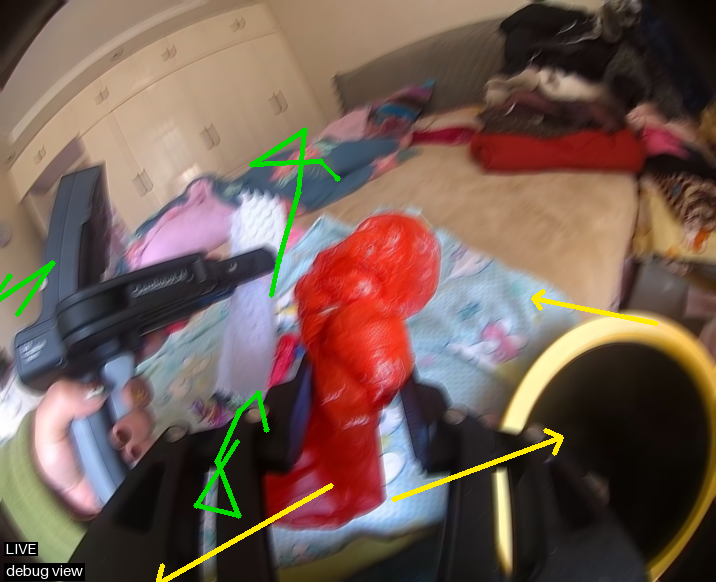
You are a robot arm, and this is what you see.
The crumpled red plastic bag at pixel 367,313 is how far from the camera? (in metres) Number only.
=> 0.104
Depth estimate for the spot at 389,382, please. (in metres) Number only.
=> 0.097
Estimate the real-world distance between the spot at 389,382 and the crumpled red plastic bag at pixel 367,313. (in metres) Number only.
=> 0.027
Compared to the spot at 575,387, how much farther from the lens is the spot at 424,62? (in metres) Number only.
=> 0.952
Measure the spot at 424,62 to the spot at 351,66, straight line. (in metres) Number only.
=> 1.004
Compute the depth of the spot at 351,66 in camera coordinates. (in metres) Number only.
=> 1.790
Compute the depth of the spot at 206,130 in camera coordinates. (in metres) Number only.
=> 2.057
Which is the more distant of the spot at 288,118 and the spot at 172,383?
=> spot at 288,118
